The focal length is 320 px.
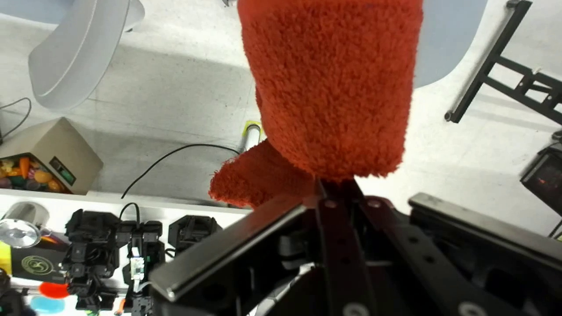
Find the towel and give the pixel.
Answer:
[334,83]

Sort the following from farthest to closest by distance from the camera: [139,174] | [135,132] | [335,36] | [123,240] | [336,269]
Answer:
[139,174], [135,132], [123,240], [335,36], [336,269]

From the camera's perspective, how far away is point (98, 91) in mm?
1296

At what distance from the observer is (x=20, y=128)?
1.334 m

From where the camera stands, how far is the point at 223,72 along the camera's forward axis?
1.306 m

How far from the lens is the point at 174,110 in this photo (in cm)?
137.0

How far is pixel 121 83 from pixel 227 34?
46.9cm

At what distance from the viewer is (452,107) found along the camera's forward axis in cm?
149.0

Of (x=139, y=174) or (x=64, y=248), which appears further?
(x=139, y=174)

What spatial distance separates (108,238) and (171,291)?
814mm

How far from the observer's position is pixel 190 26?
1202 mm

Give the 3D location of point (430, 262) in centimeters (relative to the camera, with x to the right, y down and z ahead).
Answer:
(4.0, 2.8, 8.6)

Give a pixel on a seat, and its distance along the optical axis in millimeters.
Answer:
[450,39], 790 millimeters

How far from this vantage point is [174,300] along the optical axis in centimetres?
8.1

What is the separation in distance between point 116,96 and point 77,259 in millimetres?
773

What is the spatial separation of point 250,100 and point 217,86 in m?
0.151

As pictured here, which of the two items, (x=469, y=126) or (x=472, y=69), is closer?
(x=472, y=69)

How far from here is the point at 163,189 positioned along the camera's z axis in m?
1.576

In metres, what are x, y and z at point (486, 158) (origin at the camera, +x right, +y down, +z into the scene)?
(1.082, 0.000, 1.689)
